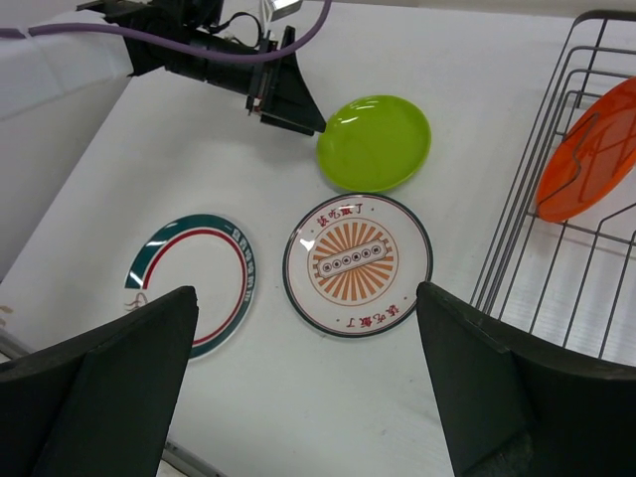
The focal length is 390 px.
Suppose the dish rack near <557, 280> gets bumped leftward in the photo. Does that move it toward the centre?
yes

To centre the orange plate near <594, 156> in the photo, should the orange plate near <594, 156> be slid left or right, as seen from the camera?
left

Is a small rightward camera yaw a good way to centre the dish rack near <557, 280>?
yes

Dragging the orange plate near <594, 156> to the right in the image: away from the centre or toward the centre?
away from the centre

